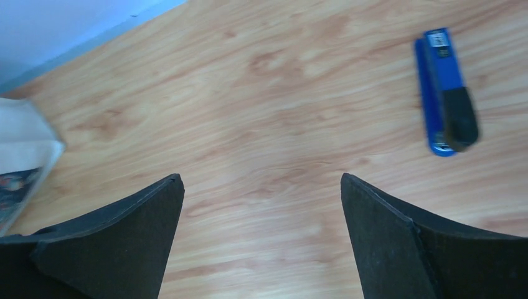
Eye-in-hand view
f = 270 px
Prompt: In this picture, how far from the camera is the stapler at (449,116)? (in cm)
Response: 28.0cm

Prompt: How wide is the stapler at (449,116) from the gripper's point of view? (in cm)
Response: 5.4cm

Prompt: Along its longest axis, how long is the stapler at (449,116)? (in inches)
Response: 5.7in

